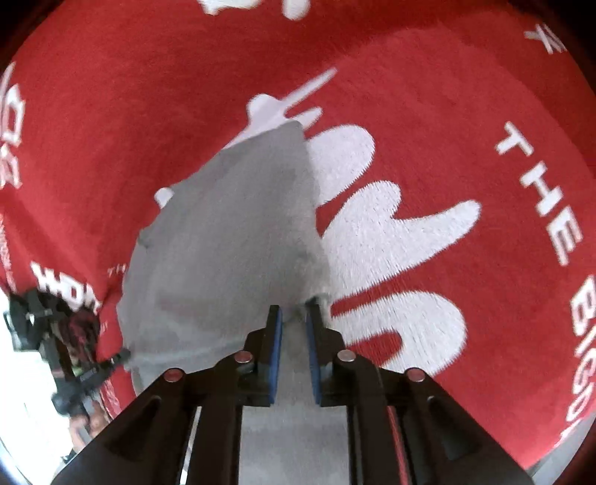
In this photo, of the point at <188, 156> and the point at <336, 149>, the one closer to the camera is the point at <336, 149>.
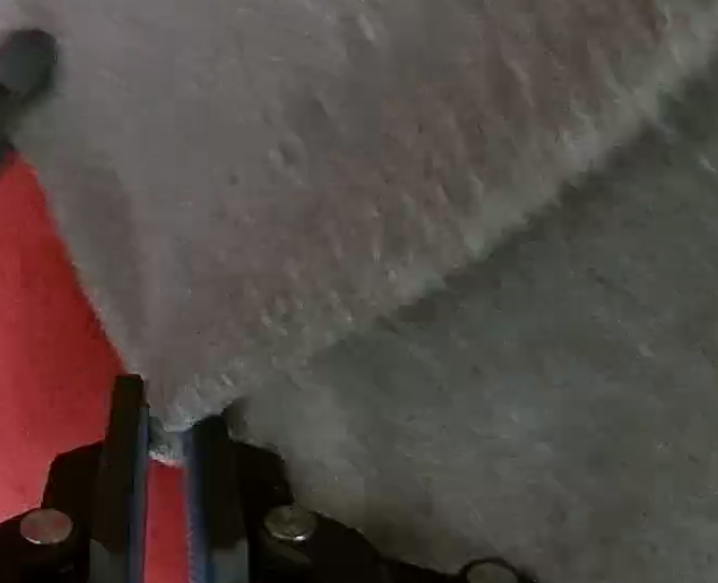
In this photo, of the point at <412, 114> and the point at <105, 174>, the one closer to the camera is the point at <412, 114>.
